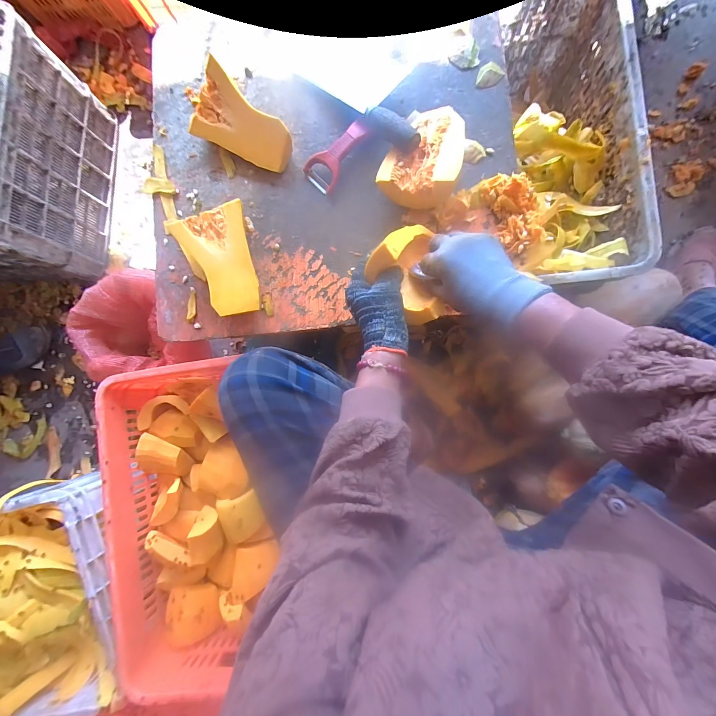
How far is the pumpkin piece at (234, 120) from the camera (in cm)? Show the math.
Endpoints: (198, 95), (292, 142)
True size ≈ 16.2 cm
Size in the image = √((292 - 198)² + (142 - 95)²) = 105 px
Focal length ≈ 310 px
Depth = focal length × true size / size in the image = 310 × 16.2 / 105 = 47.8 cm
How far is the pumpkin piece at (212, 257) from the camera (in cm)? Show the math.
Endpoints: (204, 210), (237, 315)
True size ≈ 16.7 cm
Size in the image = √((237 - 204)² + (315 - 210)²) = 110 px
Depth = focal length × true size / size in the image = 310 × 16.7 / 110 = 47.1 cm
